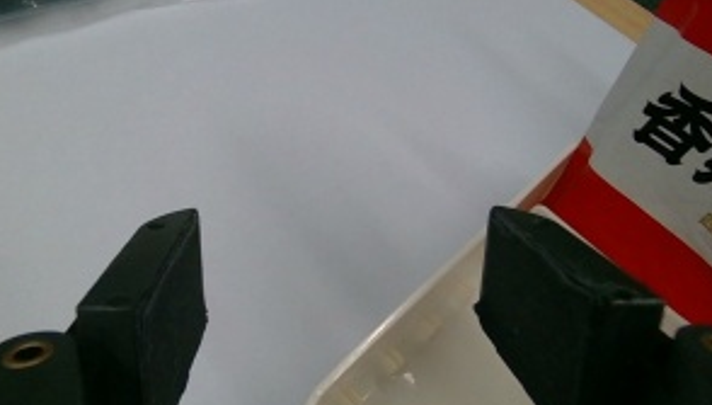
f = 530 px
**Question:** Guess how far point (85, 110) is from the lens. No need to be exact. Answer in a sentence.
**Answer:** From the look of it, point (85, 110) is 29 cm from the camera.

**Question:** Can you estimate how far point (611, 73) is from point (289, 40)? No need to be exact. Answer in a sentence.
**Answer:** The distance separating point (289, 40) and point (611, 73) is roughly 22 cm.

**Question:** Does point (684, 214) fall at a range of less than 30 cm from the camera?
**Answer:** yes

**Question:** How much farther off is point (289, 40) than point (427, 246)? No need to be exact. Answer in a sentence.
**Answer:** The depth offset of point (289, 40) relative to point (427, 246) is 7 cm.

